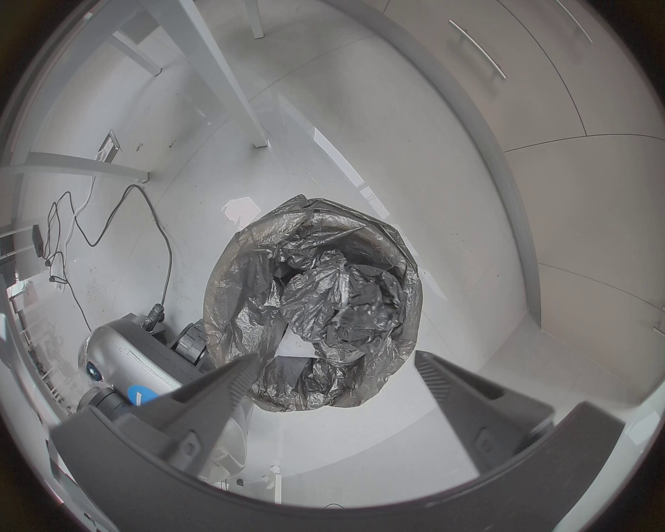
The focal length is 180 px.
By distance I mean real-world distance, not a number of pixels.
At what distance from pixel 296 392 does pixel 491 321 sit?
76.9 cm

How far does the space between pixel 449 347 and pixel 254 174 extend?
31.25 inches

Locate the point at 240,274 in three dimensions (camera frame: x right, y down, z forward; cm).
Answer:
(-8.1, 0.7, 14.6)

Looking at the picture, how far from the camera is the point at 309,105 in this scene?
31.9 centimetres

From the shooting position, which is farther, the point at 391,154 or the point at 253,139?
the point at 391,154

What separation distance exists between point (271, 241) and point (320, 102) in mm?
398

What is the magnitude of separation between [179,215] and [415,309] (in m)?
0.505

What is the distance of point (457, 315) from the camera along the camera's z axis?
1.672 feet

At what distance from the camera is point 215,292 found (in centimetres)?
14.3

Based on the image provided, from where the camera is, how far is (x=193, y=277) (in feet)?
1.224

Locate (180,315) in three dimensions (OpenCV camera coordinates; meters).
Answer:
(-0.415, 0.131, 0.387)

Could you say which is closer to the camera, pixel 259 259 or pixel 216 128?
pixel 259 259

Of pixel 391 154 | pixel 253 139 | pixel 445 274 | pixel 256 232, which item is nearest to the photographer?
pixel 256 232

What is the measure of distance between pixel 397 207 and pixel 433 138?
0.736 ft

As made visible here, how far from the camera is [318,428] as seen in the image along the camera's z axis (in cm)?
56.6

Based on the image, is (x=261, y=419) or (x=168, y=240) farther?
(x=261, y=419)

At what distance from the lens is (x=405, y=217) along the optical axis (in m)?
0.410

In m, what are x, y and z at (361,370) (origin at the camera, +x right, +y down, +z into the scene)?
(0.033, 0.119, 0.186)

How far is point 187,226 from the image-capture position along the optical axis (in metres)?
0.345

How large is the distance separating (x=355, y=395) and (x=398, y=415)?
0.705m

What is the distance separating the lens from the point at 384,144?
1.187ft

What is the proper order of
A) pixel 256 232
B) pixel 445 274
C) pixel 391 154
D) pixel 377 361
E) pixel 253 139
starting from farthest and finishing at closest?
pixel 445 274
pixel 391 154
pixel 253 139
pixel 377 361
pixel 256 232

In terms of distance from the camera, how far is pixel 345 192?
379 mm
